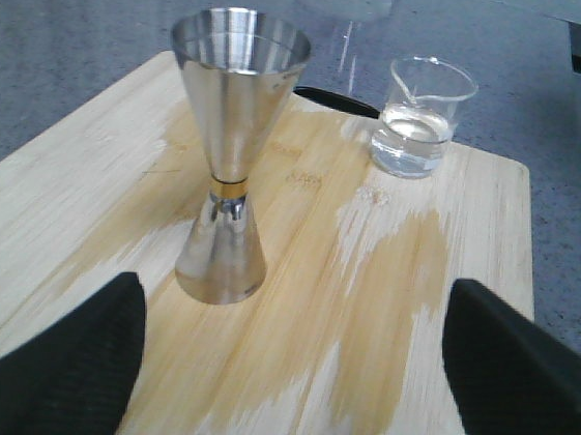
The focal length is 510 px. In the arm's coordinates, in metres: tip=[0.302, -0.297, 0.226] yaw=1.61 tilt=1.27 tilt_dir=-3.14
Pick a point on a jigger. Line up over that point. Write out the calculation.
Jigger: at (232, 151)
Where the gripper would land: below the picture
Gap right in the picture ≈ -0.021 m
Gap up in the picture ≈ 0.072 m
Picture right, in the arm's axes = (cos(yaw), sin(yaw)) = (cos(1.61), sin(1.61)) = (-0.039, 0.999)
Picture up, in the arm's axes = (-sin(yaw), cos(yaw)) = (-0.999, -0.039)
Move = gap right · picture right + gap up · picture up = -0.021 · (-0.039, 0.999) + 0.072 · (-0.999, -0.039) = (-0.071, -0.024) m
Target = tip + move = (0.302, -0.297) + (-0.071, -0.024) = (0.231, -0.321) m
Distance to move = √((-0.071)² + (-0.024)²) = 0.075 m
Lined up to begin with (within 0.02 m)? 0.075 ≥ 0.02, so no
